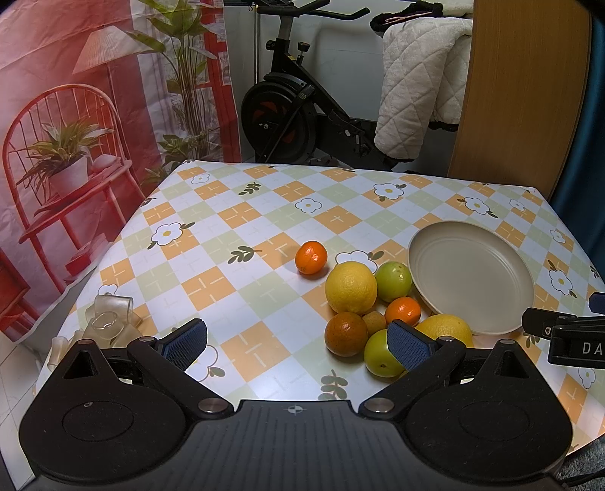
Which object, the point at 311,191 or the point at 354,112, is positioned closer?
the point at 311,191

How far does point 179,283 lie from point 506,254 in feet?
1.531

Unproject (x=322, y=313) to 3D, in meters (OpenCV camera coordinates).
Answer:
(0.030, 0.065, 0.314)

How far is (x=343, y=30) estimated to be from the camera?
3.386 ft

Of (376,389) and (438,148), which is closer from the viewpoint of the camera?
(376,389)

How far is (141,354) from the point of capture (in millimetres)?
81

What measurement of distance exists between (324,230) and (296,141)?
1003 mm

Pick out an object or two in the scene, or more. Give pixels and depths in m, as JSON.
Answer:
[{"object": "big yellow citrus", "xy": [350, 287], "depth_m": 0.277}, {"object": "tiny brown fruit", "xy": [373, 320], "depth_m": 0.278}, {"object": "exercise bike", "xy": [291, 110], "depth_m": 1.148}, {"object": "table", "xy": [241, 286], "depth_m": 0.344}, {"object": "small mandarin", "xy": [403, 310], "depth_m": 0.275}, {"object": "empty beige plate", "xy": [470, 275], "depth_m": 0.330}]

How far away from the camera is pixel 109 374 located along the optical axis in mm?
64

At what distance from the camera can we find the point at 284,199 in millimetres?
476

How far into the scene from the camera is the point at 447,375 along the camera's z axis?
7.1cm

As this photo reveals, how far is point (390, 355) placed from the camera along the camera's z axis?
23.2 cm

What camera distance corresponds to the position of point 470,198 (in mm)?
467

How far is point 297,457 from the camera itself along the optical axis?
0.043m

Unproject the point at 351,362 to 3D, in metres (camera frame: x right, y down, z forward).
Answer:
(0.057, 0.108, 0.269)

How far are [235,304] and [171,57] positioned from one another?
889 mm

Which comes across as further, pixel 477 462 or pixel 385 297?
pixel 385 297

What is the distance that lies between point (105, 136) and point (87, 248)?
0.372m
